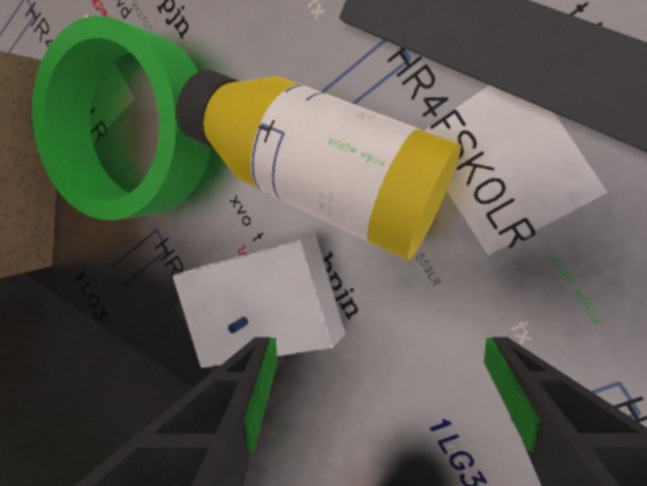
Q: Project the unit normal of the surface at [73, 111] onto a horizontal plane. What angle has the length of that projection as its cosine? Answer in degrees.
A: About 0°
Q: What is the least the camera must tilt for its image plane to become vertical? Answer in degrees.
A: About 63°
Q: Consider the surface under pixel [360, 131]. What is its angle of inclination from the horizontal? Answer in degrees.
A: About 42°
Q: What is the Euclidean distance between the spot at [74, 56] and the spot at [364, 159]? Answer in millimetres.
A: About 170 mm
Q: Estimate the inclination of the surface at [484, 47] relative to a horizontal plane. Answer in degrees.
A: About 0°
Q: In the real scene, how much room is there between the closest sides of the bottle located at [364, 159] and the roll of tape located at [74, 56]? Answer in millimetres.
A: About 10 mm
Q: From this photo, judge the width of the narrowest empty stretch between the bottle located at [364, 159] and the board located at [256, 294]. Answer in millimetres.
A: About 16 mm
